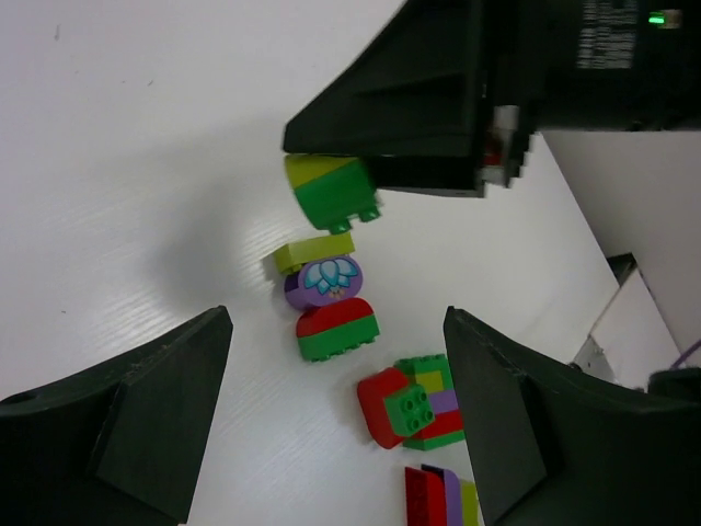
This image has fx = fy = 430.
From the camera's view, the hand is located, with respect to the lego located at (324, 282), on the right.
Direction to move the gripper sideways, away from the small green brick located at (410, 413): left.
The vertical direction in the picture that takes the small green brick located at (410, 413) to the lego located at (324, 282) is up.
